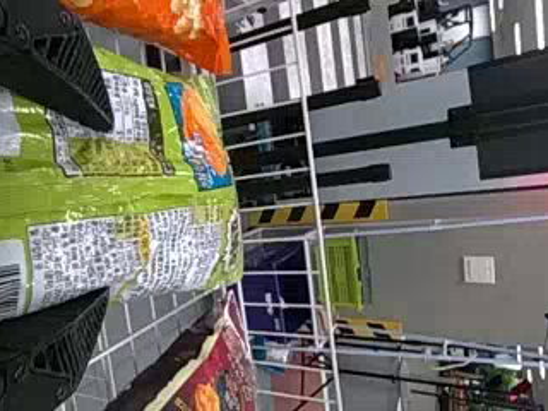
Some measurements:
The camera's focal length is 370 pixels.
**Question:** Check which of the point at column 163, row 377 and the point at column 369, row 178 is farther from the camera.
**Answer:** point at column 369, row 178

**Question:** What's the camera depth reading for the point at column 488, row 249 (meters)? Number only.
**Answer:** 1.73

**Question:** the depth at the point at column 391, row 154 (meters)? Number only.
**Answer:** 1.81

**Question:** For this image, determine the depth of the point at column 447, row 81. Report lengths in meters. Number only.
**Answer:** 1.73

